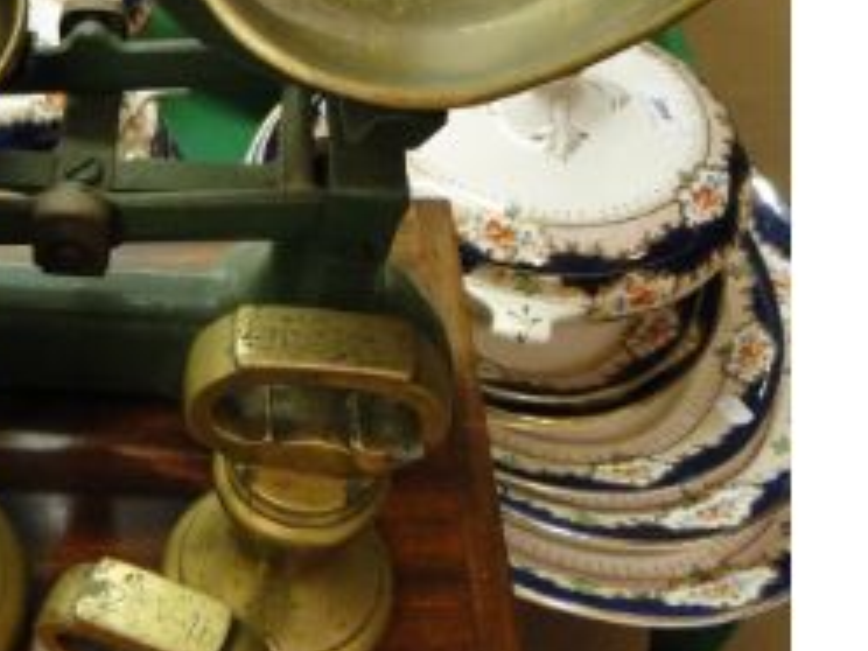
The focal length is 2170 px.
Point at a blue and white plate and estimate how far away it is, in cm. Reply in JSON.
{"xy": [680, 537], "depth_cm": 106.9}
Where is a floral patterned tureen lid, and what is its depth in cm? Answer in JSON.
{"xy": [589, 190], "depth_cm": 105.8}
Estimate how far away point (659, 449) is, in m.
1.110
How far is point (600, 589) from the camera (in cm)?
105.4
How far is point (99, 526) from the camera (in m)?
0.907
